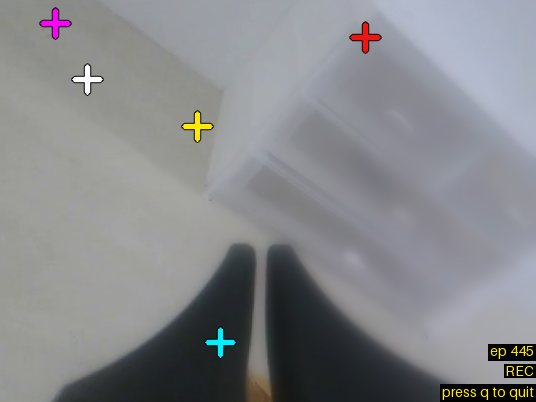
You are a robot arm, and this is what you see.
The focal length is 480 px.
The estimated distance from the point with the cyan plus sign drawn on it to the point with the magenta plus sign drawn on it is 20 inches.
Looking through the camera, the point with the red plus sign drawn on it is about 14 inches away.
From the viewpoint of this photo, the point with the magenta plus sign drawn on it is 19 inches away.
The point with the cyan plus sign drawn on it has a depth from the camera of 3 inches.
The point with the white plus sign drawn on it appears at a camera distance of 18 inches.
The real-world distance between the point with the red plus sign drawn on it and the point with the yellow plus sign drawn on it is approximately 10 inches.
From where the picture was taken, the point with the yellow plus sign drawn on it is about 21 inches away.
